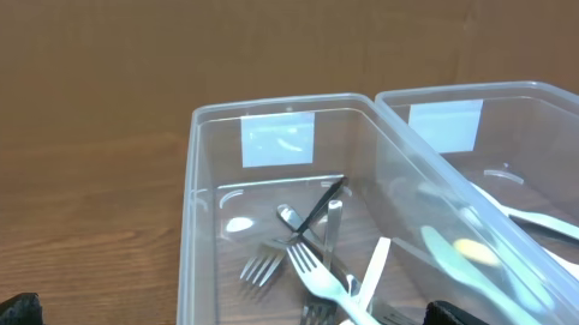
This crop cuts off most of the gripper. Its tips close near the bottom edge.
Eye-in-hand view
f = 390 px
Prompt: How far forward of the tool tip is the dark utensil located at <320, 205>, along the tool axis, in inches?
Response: 11.1 in

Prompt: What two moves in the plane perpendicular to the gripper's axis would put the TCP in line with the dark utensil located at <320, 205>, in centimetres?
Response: 8.9 cm to the right / 13.4 cm down

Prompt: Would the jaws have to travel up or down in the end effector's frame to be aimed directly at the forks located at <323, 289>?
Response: down

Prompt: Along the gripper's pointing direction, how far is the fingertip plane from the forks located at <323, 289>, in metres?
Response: 0.156 m

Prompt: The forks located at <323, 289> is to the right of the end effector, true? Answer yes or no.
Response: yes

